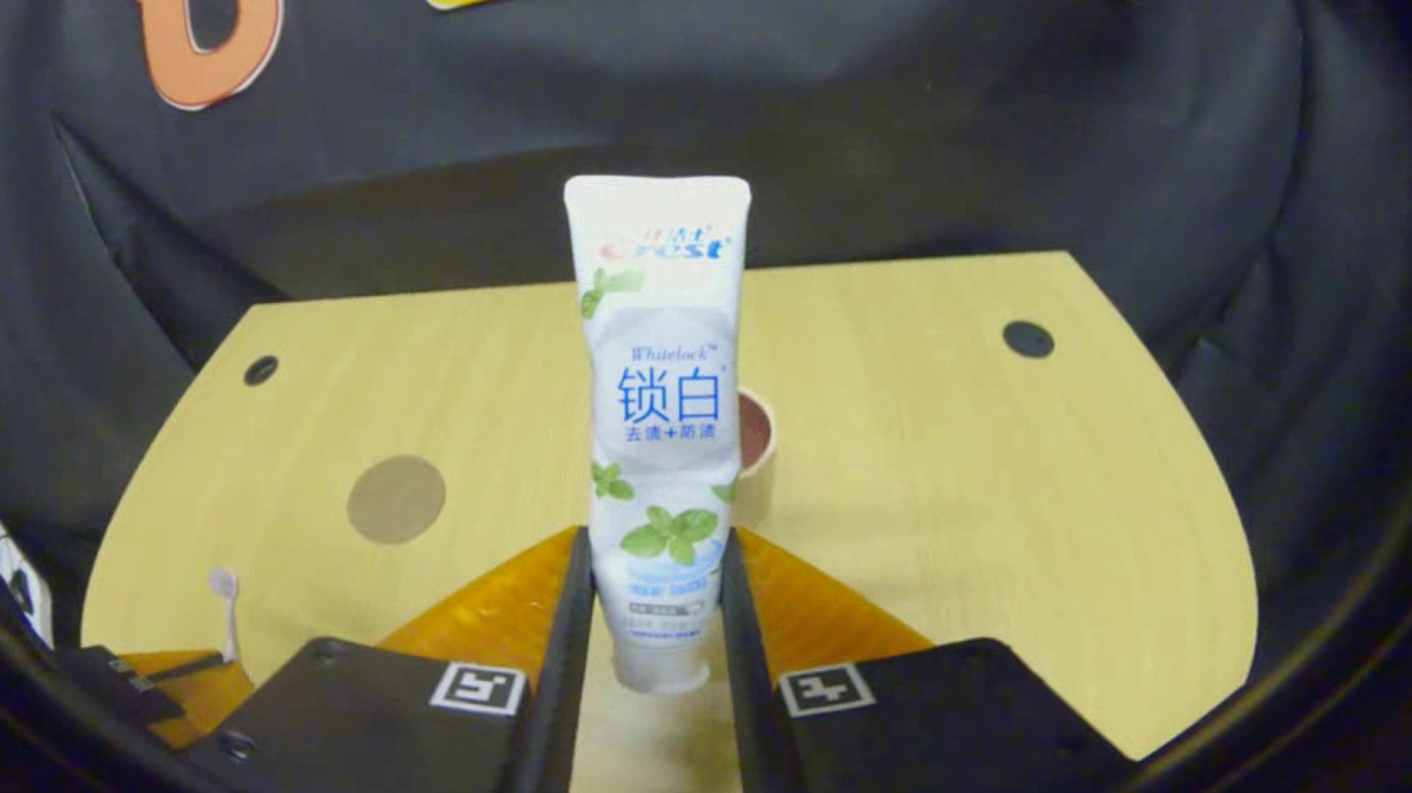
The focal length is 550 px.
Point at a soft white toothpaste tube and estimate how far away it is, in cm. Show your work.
Position in the image: (659, 395)
Endpoints: (593, 434), (740, 434)
Apparent size = 740 − 593 = 147 px
Actual size ≈ 3.2 cm
Depth = focal length × actual size / apparent size = 550 × 3.2 / 147 = 12.0 cm
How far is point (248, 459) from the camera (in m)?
0.424
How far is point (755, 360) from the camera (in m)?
0.486
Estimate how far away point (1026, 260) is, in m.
0.522
